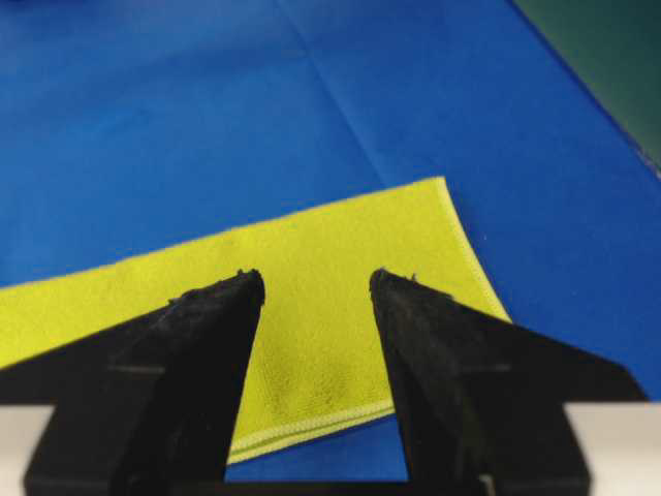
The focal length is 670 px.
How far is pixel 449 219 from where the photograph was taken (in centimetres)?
41.8

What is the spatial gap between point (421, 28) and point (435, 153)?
144 millimetres

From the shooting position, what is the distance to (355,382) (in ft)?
1.202

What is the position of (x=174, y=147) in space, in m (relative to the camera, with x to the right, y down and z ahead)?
(-0.111, -0.080, 0.488)

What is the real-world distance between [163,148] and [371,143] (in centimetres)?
15.0

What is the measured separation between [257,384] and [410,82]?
267 mm

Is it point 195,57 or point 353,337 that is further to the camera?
point 195,57

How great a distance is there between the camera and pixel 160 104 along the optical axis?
0.513 meters

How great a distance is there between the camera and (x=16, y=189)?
472 mm

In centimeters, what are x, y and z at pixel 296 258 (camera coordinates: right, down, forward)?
(-1.8, 0.1, 41.0)

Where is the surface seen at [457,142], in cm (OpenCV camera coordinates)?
(9.1, -8.0, 46.7)

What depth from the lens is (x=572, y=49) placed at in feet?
1.725

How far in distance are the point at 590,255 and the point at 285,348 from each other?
7.50 inches

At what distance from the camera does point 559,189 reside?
43.5 cm

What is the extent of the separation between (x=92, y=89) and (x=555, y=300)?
38.1 centimetres

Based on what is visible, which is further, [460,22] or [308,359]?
[460,22]

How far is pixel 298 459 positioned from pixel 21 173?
29.6 cm

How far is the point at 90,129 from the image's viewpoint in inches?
19.83

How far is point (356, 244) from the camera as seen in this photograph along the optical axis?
41.5cm

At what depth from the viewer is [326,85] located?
0.514 m
